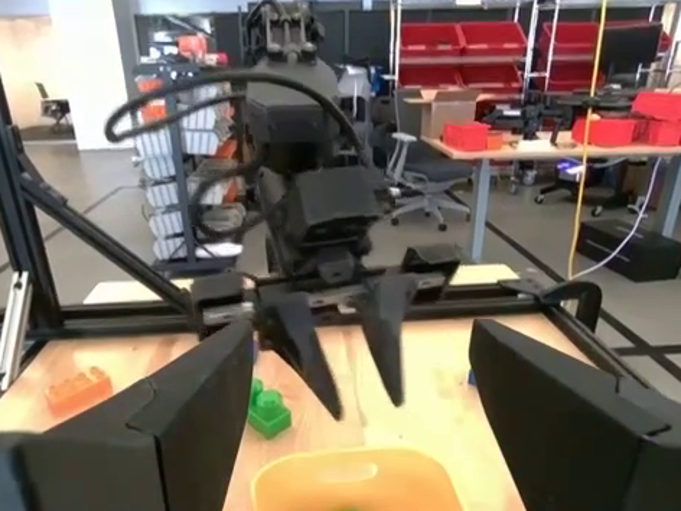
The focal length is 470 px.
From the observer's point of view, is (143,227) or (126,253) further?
(143,227)

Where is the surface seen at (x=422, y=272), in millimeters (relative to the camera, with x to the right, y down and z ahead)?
(56, 11, 325)

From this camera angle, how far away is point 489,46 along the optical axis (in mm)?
3795

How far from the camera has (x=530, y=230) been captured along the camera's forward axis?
351.8cm

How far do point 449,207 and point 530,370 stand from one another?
145.00 inches

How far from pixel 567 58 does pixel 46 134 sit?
17.517ft

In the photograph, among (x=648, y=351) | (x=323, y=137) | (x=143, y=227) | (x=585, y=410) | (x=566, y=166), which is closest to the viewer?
(x=585, y=410)

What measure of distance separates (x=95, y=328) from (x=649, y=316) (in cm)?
252.3

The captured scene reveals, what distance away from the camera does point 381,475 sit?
35.5 centimetres

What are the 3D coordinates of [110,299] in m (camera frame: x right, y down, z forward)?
(-0.371, 0.071, 0.727)

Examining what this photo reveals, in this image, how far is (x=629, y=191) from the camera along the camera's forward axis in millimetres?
3784

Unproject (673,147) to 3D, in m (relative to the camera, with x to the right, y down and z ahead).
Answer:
(1.695, -0.549, 2.450)

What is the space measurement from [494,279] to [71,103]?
526.4 centimetres

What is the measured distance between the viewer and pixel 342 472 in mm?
352

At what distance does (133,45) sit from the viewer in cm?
463.8

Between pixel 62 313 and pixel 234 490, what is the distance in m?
0.408

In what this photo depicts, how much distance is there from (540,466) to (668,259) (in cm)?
318.1

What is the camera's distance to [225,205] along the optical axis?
3155mm

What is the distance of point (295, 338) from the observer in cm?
27.6

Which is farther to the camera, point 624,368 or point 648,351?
point 648,351

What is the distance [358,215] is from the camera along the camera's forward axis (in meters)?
0.270

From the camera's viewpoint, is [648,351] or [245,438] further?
[648,351]

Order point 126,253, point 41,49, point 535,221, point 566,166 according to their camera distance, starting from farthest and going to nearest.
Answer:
point 41,49 > point 566,166 > point 535,221 > point 126,253
